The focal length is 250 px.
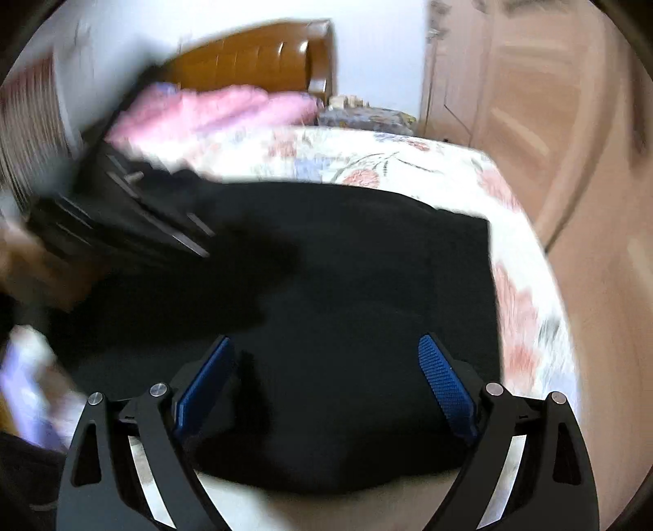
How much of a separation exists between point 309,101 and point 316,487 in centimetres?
150.0

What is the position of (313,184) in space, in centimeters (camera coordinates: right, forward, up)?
(-1.5, 25.3, 9.1)

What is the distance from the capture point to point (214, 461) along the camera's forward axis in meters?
0.098

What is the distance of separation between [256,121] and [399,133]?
731 mm

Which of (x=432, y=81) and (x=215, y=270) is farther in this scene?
(x=432, y=81)

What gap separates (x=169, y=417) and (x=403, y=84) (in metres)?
1.758

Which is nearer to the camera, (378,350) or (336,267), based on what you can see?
(378,350)

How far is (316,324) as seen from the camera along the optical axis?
6.20 inches

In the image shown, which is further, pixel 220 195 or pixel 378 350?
pixel 220 195

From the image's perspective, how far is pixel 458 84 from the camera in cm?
50.8

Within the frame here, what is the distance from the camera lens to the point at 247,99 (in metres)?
1.049

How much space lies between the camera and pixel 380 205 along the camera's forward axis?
9.02 inches

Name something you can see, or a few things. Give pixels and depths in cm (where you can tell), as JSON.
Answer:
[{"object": "wooden headboard", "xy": [253, 57]}, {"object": "bed", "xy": [449, 163], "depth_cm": 34.4}, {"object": "black pants", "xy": [347, 286], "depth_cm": 17.6}]

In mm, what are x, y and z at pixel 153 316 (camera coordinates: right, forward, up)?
(-130, 154, -33)

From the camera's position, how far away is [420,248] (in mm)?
200

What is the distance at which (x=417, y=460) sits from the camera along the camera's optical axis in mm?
101

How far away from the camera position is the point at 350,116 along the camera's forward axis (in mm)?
1197

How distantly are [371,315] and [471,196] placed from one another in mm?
241
